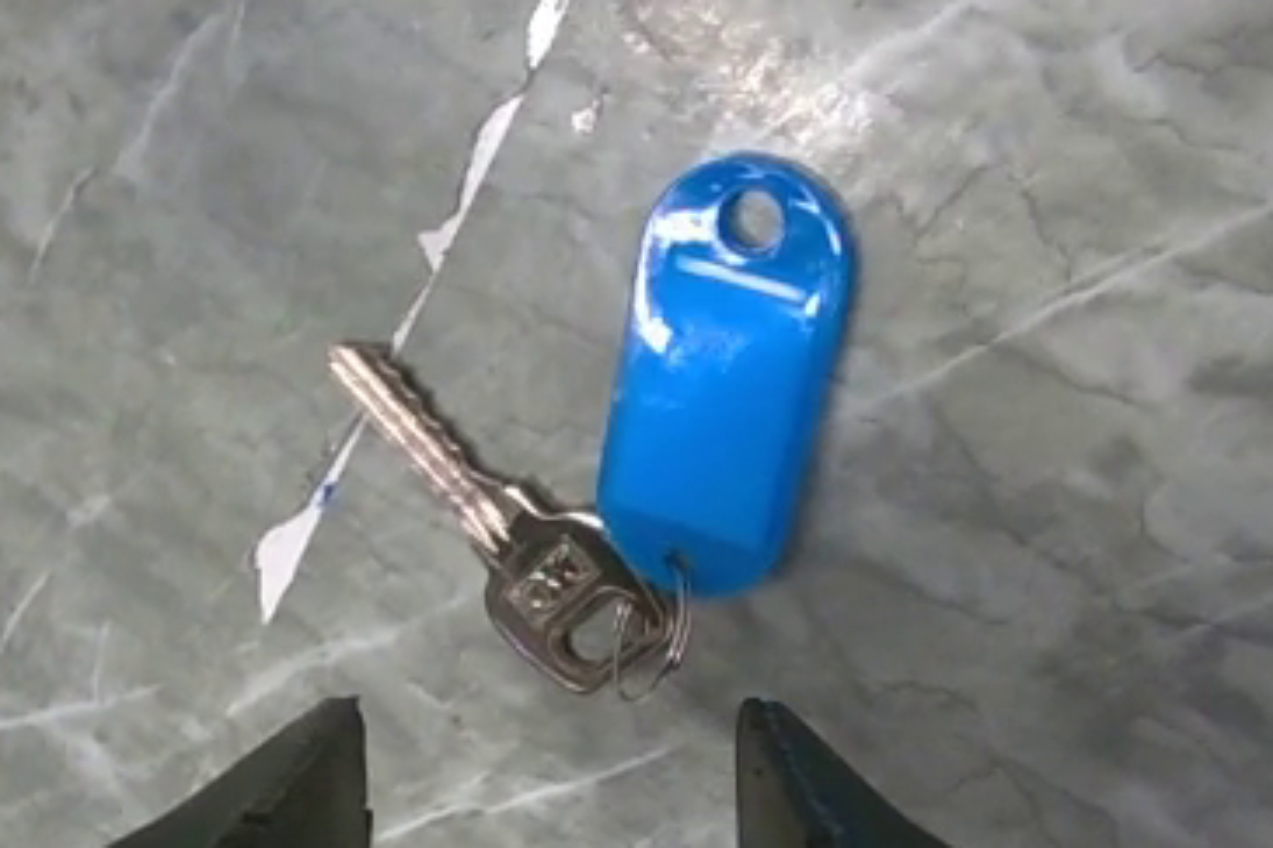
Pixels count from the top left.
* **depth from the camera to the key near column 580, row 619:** 7 inches.
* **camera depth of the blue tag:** 5 inches.
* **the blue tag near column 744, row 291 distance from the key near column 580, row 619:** 2 inches.
